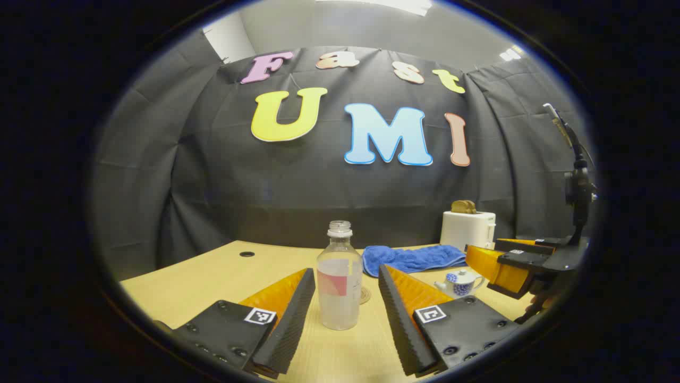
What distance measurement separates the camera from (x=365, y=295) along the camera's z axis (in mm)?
301

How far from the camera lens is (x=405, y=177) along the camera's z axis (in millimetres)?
658

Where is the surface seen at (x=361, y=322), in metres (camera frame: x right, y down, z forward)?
(0.036, 0.247, 0.214)

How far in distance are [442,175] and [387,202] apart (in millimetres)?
303

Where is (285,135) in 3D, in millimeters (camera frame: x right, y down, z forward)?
(-233, -285, 646)

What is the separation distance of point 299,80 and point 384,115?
1.584 feet

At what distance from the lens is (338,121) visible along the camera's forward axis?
25.85 inches

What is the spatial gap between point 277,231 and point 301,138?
17.37 inches

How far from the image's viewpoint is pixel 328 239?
2.131 feet

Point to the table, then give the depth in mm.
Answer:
(212, 272), 334 mm

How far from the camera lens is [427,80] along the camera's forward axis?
679 mm

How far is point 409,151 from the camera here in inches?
25.97

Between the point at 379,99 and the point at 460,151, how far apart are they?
1.612ft

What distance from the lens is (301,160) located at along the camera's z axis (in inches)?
25.57

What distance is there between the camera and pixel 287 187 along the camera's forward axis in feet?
2.12
